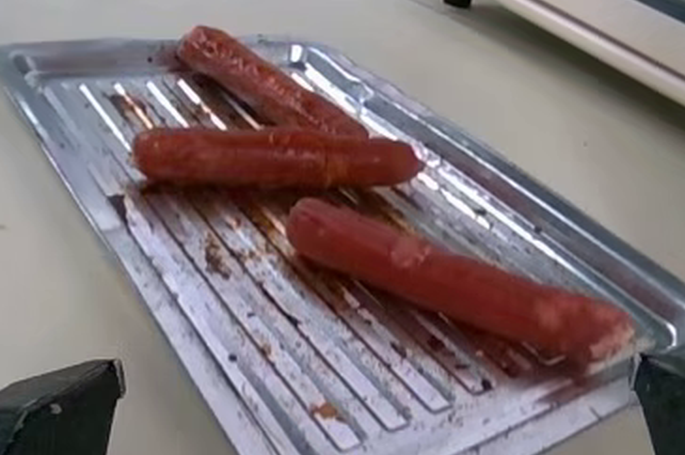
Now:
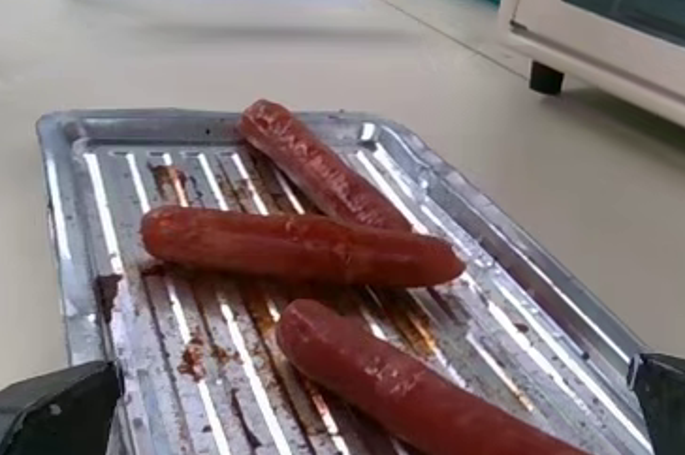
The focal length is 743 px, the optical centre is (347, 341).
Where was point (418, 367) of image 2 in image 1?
[424, 243]
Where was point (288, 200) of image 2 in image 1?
[244, 119]
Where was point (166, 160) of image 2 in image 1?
[119, 89]
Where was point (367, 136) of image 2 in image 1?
[296, 57]
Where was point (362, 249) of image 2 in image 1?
[337, 155]
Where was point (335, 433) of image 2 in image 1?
[359, 306]
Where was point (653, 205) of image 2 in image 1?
[554, 105]
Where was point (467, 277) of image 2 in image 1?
[422, 175]
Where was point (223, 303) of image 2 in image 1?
[222, 212]
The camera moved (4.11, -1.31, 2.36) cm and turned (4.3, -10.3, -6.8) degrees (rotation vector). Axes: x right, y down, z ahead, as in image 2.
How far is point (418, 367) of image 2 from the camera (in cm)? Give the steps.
Match in image 1: (424, 243)
Lens distortion: small
Corrected for the turn = (424, 243) rotated by (-4.3, 10.3, 6.8) degrees = (570, 315)
Disparity in x = 570 − 418 = 152 px
Pixels from centre = 570 − 347 = 223 px
Depth = (focal length × move right − pixels from centre × move ahead) / disparity = (743 × 4.11 − 223 × 2.36) / 152 = (3053.73 − 526.28) / 152 = 2527.45 / 152 = 16.6 cm
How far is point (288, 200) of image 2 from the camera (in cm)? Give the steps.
Match in image 1: (244, 119)
Lens distortion: small
Corrected for the turn = (244, 119) rotated by (-4.3, 10.3, 6.8) degrees = (402, 177)
Disparity in x = 402 − 288 = 114 px
Pixels from centre = 402 − 347 = 55 px
Depth = (focal length × move right − pixels from centre × move ahead) / disparity = (743 × 4.11 − 55 × 2.36) / 114 = (3053.73 − 129.8) / 114 = 2923.93 / 114 = 25.6 cm
